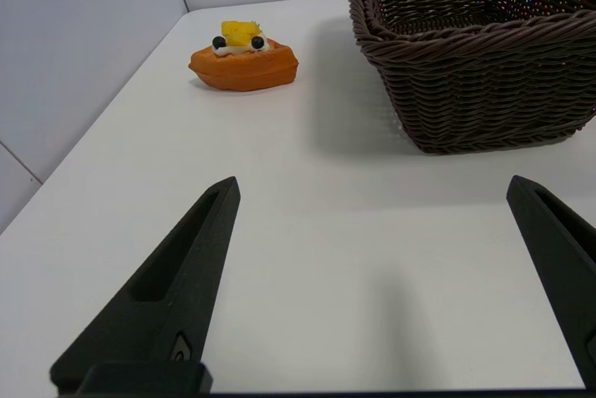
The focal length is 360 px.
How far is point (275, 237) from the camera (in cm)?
23.5
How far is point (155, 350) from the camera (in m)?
0.064
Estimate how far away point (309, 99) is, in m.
0.356
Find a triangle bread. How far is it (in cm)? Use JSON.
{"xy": [243, 61], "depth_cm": 34.8}
